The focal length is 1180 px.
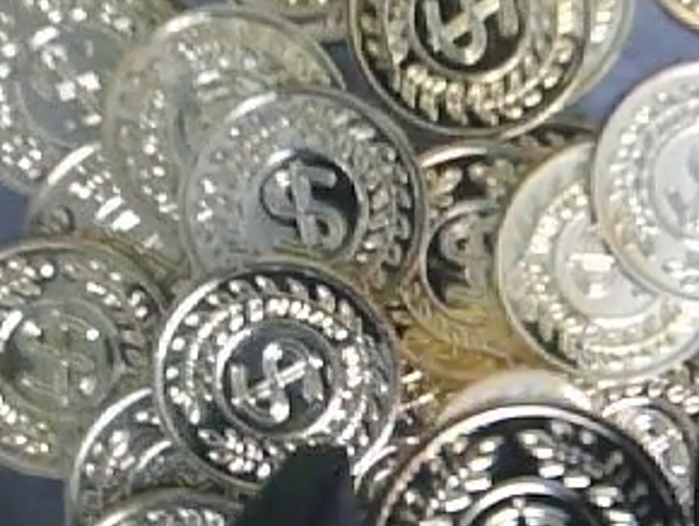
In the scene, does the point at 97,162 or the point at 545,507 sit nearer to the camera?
the point at 545,507

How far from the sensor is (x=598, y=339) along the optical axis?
165 mm

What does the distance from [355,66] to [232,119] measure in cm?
1.9

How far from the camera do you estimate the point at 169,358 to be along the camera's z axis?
0.172 m

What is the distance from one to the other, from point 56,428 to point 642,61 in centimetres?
9.8

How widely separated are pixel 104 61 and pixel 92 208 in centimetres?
2.1

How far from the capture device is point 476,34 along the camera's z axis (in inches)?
6.32

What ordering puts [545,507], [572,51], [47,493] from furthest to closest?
[47,493] > [572,51] > [545,507]

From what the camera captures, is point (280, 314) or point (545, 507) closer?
point (545, 507)

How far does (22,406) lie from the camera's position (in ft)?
0.585

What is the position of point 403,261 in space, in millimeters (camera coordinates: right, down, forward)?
(8, 0, 166)

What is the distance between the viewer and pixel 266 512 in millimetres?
104

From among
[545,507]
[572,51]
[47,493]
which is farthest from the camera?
[47,493]

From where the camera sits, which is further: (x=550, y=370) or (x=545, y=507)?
(x=550, y=370)

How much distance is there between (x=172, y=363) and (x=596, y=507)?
79mm

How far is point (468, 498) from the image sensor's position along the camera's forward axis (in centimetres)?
11.0

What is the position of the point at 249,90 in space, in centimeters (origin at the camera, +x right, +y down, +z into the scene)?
(-1.4, -2.4, 16.7)

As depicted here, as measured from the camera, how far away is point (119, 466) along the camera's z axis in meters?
0.175

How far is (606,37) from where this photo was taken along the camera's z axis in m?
0.161

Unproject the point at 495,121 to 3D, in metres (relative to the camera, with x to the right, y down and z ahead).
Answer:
(0.020, -0.020, 0.163)

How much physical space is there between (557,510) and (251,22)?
0.086 m

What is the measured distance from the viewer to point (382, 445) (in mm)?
169
